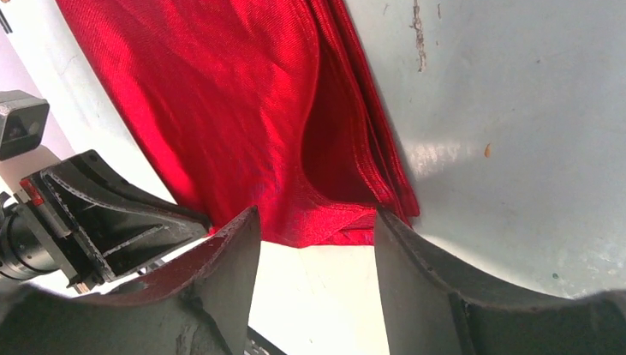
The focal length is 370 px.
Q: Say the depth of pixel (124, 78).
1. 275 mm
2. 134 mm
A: 1.
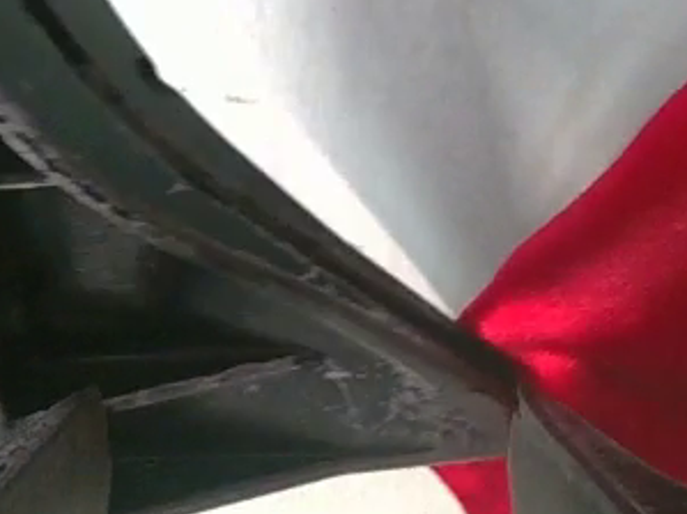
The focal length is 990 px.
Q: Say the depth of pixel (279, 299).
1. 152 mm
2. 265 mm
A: 1.
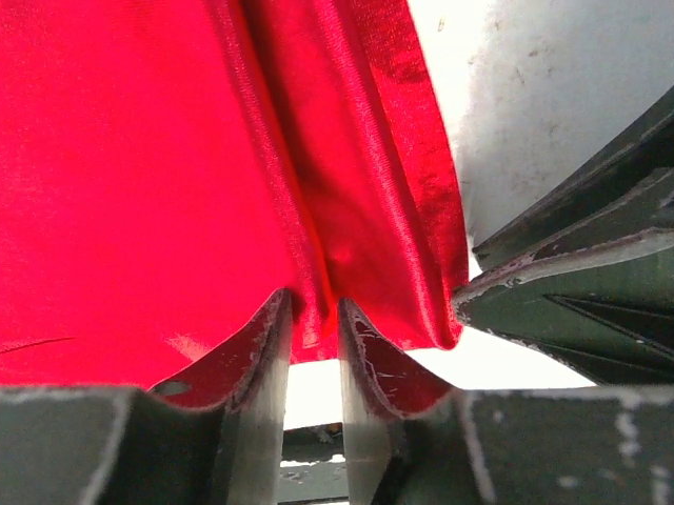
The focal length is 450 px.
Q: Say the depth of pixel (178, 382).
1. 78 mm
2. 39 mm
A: 1.
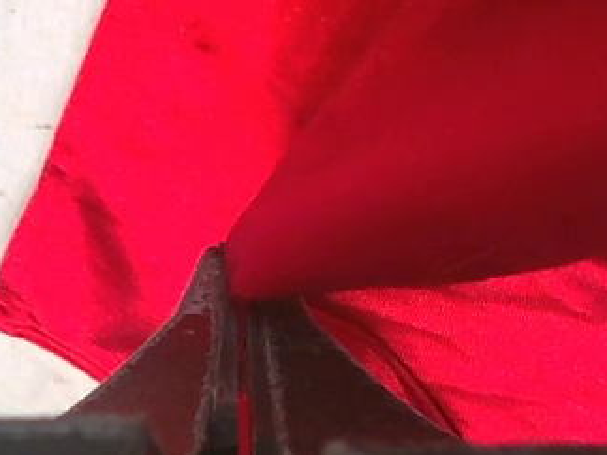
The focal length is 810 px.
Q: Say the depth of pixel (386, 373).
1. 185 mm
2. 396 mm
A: 1.
